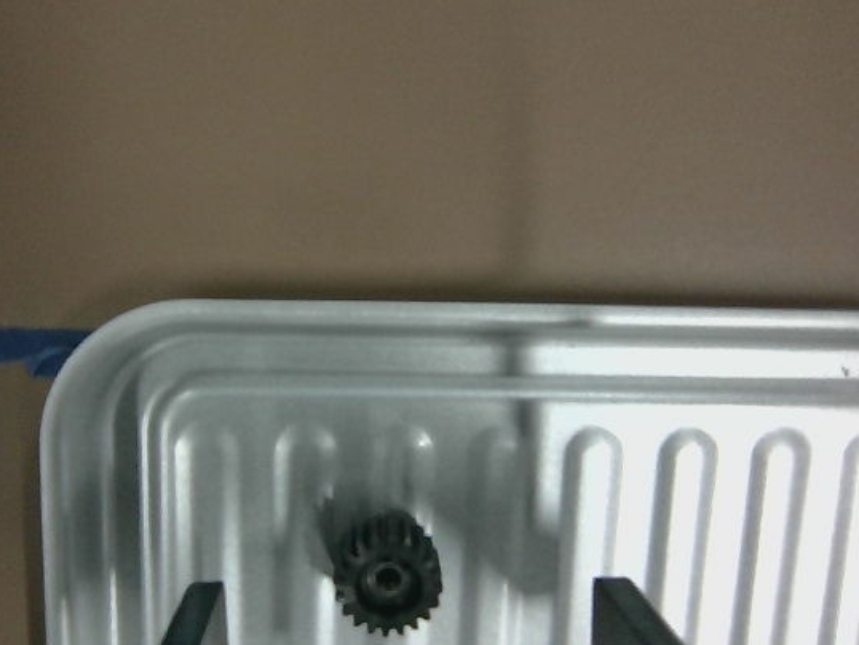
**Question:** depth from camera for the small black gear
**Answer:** ~14.8 centimeters

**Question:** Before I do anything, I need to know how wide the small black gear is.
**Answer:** ~2.0 centimeters

